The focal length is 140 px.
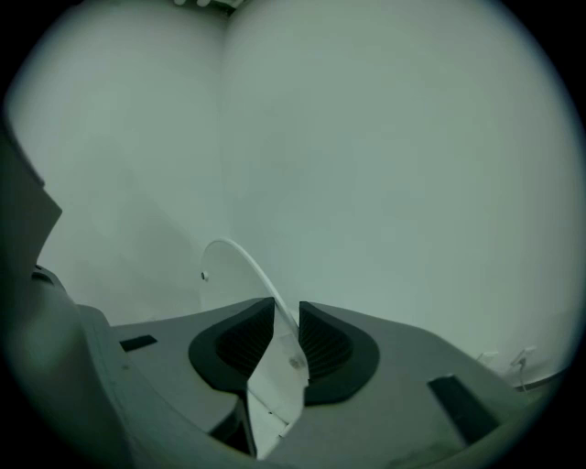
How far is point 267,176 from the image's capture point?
47.2 cm

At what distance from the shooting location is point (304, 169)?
38.1 cm

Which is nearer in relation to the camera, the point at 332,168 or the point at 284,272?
the point at 332,168

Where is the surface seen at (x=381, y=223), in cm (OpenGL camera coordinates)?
(20.8, 2.2, -29.1)

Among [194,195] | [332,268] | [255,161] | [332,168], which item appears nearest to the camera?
[332,168]

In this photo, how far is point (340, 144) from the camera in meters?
0.301

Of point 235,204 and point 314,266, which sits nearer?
point 314,266

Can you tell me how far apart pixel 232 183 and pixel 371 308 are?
29.25 inches

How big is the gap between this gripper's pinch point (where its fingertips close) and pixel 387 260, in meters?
0.308

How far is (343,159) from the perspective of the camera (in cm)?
30.8

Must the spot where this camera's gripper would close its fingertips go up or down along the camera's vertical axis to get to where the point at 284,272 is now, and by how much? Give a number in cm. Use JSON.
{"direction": "down", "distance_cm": 10.4}

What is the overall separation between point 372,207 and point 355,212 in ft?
0.140

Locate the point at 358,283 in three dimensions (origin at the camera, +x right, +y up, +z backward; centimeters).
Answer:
(18.7, -14.3, -35.9)

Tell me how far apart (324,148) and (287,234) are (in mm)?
291

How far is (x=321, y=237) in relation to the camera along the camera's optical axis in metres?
0.401

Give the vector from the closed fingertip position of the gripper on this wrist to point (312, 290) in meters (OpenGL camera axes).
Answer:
(0.079, -0.153, -0.365)

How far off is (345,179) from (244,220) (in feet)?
1.543

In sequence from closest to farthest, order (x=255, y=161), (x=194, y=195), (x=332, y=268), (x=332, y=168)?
(x=332, y=168) → (x=332, y=268) → (x=255, y=161) → (x=194, y=195)

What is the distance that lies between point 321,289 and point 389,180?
0.379m

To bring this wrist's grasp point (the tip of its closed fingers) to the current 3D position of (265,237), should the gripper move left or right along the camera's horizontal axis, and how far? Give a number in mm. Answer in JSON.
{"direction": "left", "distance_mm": 107}

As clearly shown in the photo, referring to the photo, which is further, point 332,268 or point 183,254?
point 183,254

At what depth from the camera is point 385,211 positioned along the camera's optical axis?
0.278 metres

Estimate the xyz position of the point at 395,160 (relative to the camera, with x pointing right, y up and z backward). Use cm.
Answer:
(22.2, 15.8, -23.8)

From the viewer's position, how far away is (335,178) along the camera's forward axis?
1.095ft

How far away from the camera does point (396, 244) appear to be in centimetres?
27.7

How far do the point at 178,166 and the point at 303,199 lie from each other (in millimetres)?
605

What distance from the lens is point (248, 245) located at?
63.8 cm
